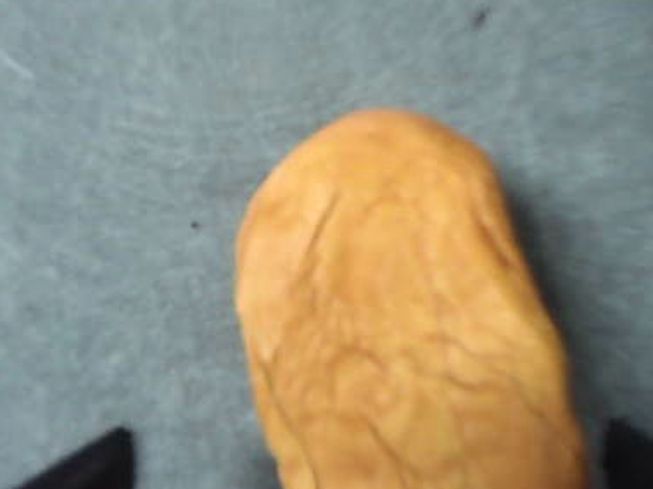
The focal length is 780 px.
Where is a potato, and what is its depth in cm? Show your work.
Pixel: (406, 356)
Edges: (265, 430), (565, 362)
Apparent span = √((565 - 265)² + (430 - 362)²) = 308 px
Real span ≈ 4.7 cm
Depth = focal length × real span / apparent span = 780 × 4.7 / 308 = 11.9 cm
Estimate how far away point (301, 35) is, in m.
0.17
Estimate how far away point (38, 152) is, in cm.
16.8
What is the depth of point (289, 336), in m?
0.12
